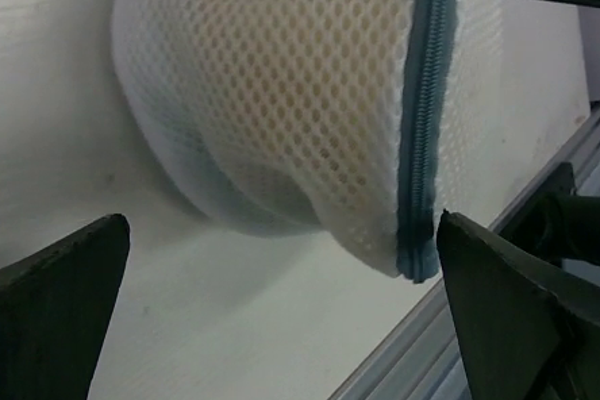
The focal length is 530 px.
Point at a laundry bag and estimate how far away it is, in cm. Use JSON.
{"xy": [307, 46], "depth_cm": 14.2}
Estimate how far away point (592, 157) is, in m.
0.690
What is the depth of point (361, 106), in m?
0.139
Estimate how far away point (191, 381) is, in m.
0.225
